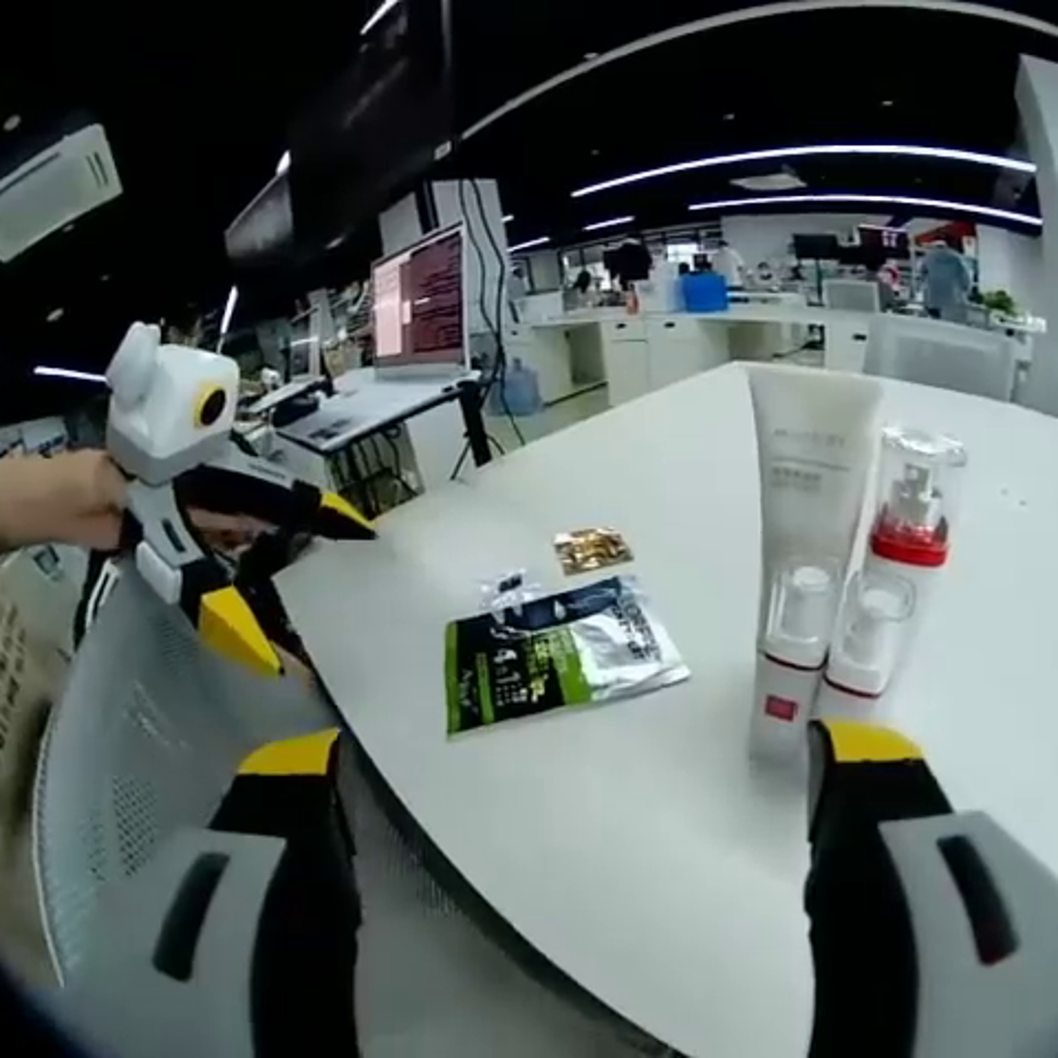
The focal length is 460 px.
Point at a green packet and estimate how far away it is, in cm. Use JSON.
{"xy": [587, 644], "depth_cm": 31.7}
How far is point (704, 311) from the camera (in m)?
2.617
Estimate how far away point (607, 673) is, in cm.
29.1
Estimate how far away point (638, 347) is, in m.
2.798
